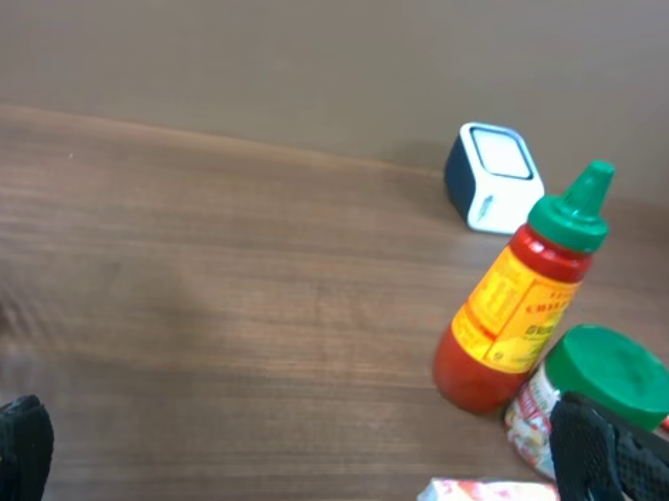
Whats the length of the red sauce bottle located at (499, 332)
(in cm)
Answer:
17.9
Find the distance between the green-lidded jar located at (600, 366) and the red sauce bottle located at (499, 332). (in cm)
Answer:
5.7
